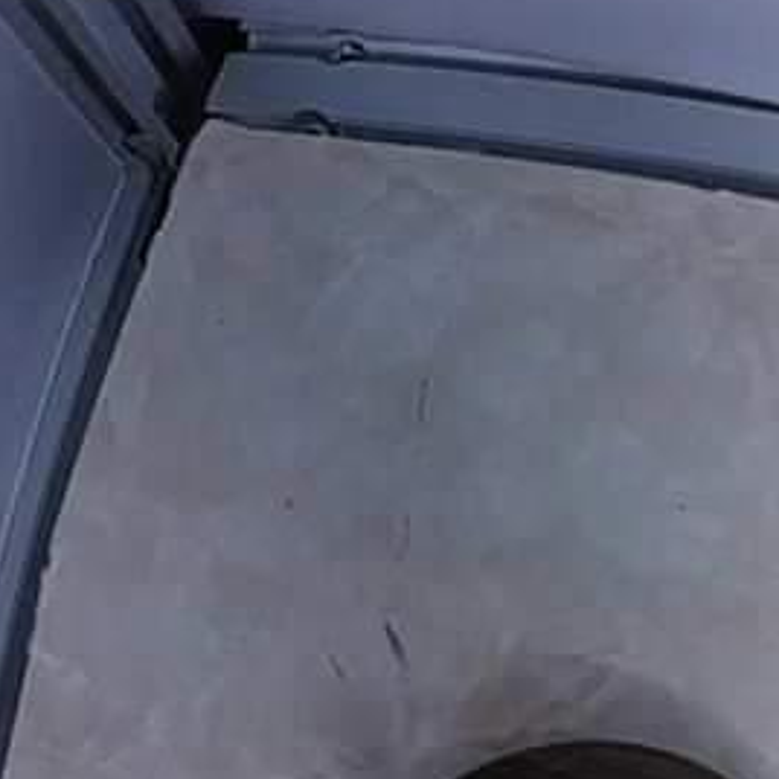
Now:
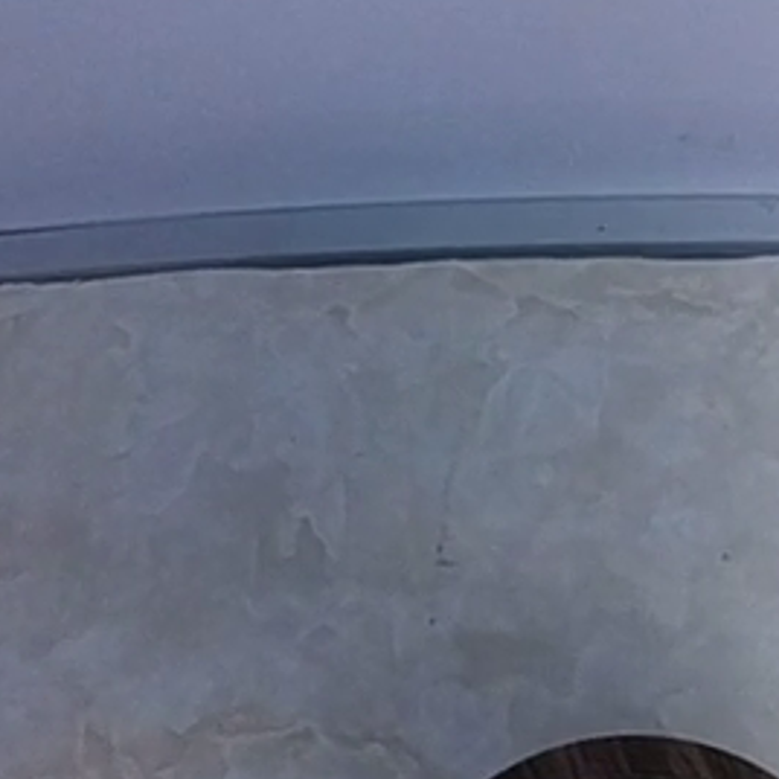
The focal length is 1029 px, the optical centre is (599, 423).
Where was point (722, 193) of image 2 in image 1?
out of view
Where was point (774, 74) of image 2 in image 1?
out of view
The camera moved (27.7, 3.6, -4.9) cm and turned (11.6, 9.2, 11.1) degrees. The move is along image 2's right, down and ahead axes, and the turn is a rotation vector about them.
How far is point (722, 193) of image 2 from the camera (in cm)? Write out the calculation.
Same point in image 1: out of view, so can't triangulate
Estimated depth ≈ 33.7 cm
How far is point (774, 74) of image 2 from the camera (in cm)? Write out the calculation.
Same point in image 1: out of view, so can't triangulate
Estimated depth ≈ 29.1 cm
